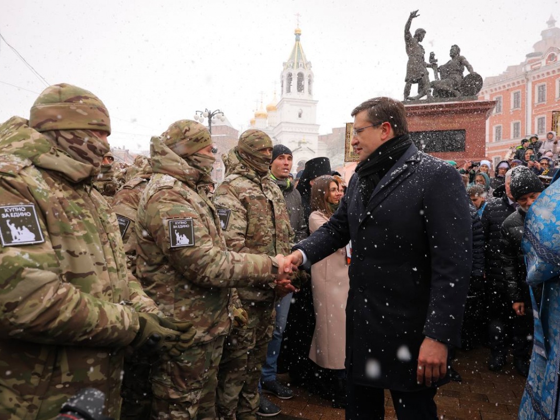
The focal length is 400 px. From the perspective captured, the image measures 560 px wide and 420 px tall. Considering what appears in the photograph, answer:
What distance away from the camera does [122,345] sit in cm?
156

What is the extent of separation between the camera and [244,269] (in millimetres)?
2438

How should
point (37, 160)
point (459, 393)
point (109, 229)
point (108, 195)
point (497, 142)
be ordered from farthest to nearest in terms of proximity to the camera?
point (497, 142), point (108, 195), point (459, 393), point (109, 229), point (37, 160)

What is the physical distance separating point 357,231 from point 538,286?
1.11 meters

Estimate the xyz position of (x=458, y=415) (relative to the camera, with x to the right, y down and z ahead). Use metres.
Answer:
(1.60, 1.84, 3.60)

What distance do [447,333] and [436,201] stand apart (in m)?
0.67

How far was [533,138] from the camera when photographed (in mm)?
11274

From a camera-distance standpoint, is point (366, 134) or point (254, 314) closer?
point (366, 134)

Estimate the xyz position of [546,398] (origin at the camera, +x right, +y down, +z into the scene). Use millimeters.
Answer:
(1350, 957, 2035)

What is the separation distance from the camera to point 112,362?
1670mm

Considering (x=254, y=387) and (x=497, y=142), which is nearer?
(x=254, y=387)

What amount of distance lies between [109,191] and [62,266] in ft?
11.8

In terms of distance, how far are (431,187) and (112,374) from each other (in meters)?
1.77

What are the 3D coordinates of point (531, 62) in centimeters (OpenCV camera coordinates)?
(2573, -1512, 4106)

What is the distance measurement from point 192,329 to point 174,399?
0.86 metres

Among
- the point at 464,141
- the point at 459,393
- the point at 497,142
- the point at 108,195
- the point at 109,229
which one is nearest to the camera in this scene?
the point at 109,229

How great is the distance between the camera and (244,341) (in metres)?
3.10

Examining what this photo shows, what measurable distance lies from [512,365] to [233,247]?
13.0 feet

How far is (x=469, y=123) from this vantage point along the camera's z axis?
10.9 m

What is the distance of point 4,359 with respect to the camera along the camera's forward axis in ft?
4.58

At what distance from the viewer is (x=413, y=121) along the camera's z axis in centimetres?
1123

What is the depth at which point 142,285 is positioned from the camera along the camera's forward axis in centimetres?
254

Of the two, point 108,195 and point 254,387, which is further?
point 108,195
